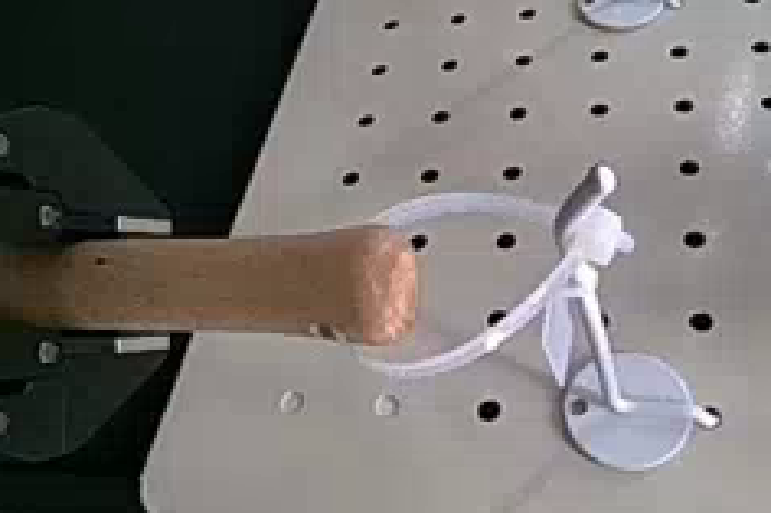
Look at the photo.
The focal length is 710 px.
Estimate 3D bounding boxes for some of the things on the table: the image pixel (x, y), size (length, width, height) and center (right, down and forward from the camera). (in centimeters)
1. white plastic hook stand: [628, 410], [4.1, 3.1, 9.8], [5.2, 1.3, 14.2] cm

